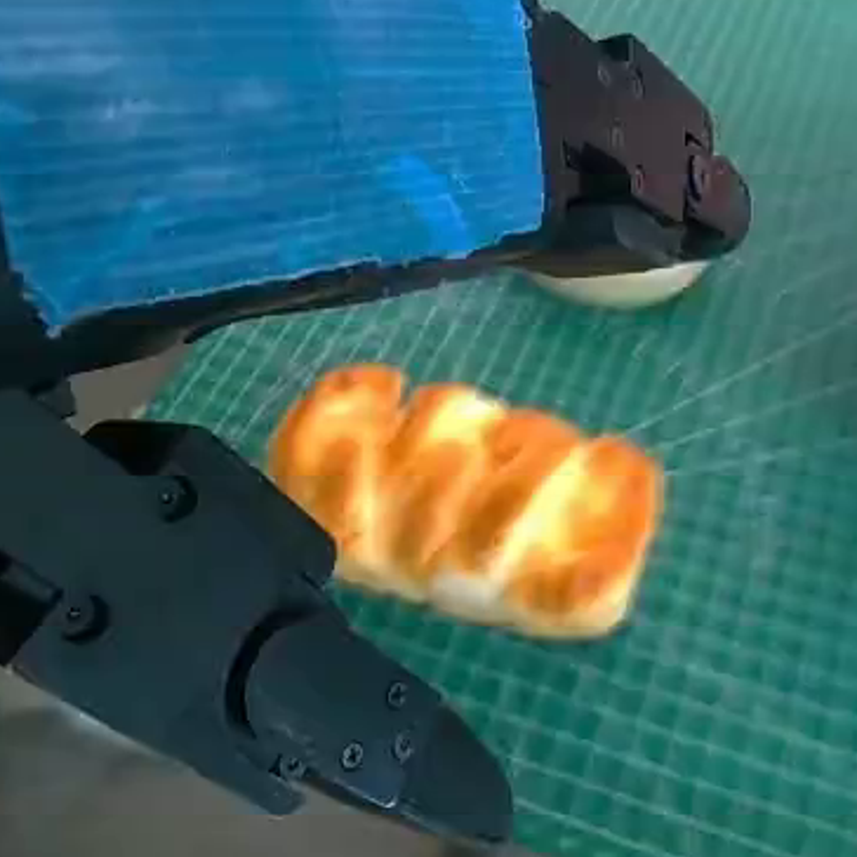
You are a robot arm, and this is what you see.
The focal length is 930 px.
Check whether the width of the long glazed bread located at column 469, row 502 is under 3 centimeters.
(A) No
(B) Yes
A
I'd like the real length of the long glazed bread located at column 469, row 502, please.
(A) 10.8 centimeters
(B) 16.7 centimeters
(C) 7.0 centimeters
A
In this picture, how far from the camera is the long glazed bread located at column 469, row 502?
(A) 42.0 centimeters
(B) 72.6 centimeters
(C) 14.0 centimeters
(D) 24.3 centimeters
D
